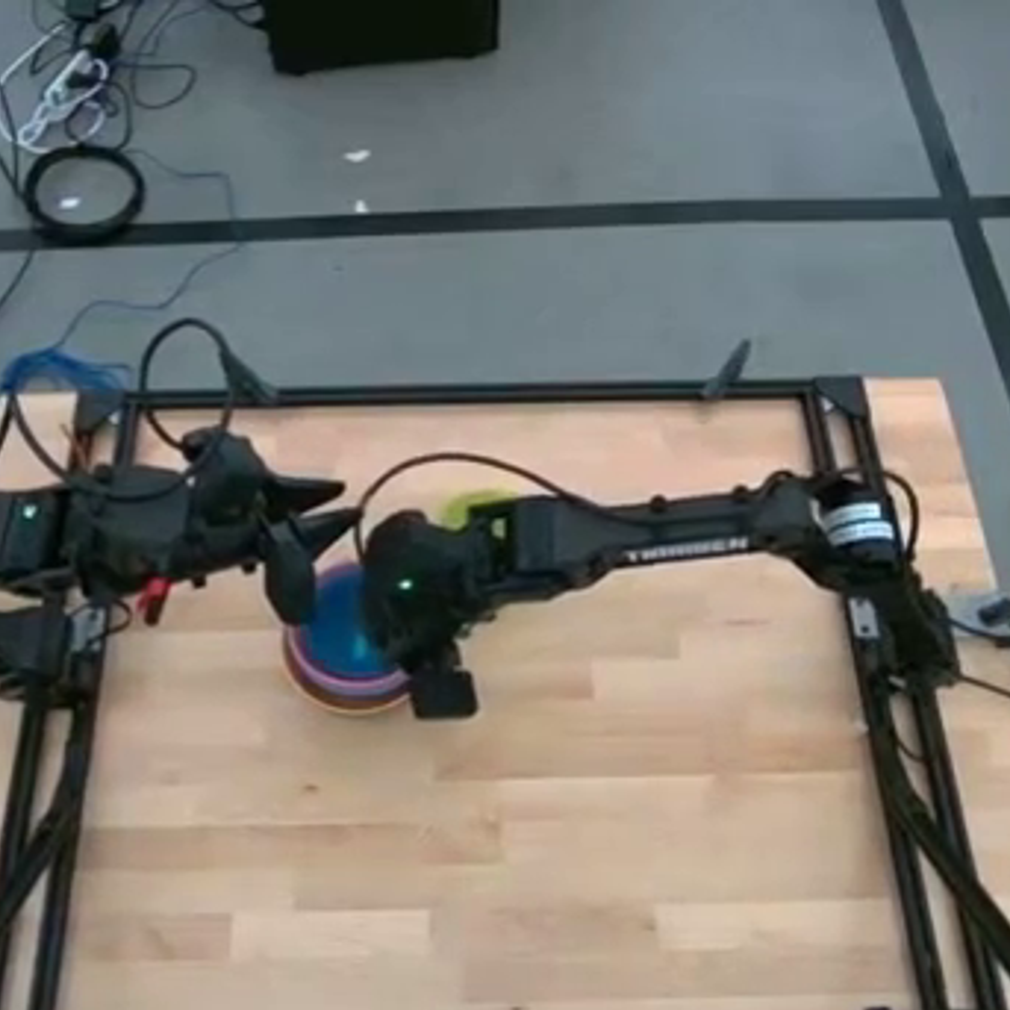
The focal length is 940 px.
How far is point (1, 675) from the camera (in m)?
0.899
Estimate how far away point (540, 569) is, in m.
0.714
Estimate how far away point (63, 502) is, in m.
0.689
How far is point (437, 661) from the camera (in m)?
0.840
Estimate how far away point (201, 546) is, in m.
0.709
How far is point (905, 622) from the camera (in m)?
0.854
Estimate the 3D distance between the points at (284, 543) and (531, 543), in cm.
18.6
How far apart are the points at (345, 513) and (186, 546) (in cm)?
13.1
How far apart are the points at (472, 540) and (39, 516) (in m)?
0.321
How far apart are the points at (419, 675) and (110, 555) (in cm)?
29.1
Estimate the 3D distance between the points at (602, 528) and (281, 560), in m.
0.242
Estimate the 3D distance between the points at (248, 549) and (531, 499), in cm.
22.3
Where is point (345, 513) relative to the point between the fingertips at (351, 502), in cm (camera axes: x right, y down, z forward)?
-0.2, 1.0, -2.6
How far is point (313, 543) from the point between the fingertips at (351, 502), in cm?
5.6
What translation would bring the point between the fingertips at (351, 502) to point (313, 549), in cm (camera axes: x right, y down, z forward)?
-2.7, 3.9, -3.5
